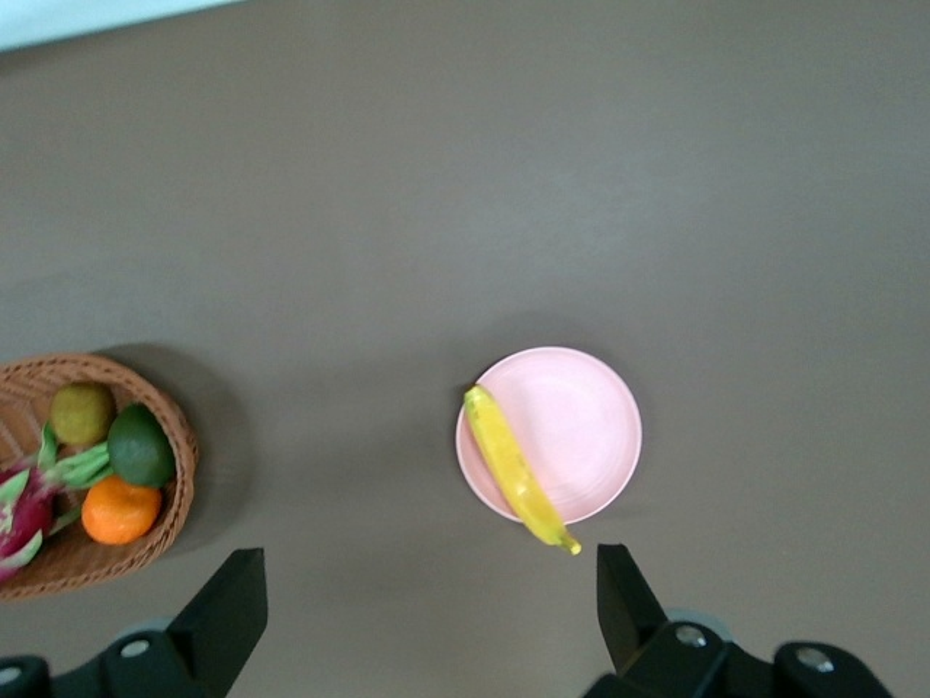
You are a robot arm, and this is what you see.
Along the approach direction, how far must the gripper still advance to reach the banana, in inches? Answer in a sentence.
The approach-axis offset between the TCP and the banana is 16.2 inches.
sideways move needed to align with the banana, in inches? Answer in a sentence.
The left-right offset of the banana with respect to the end effector is 1.8 inches right.
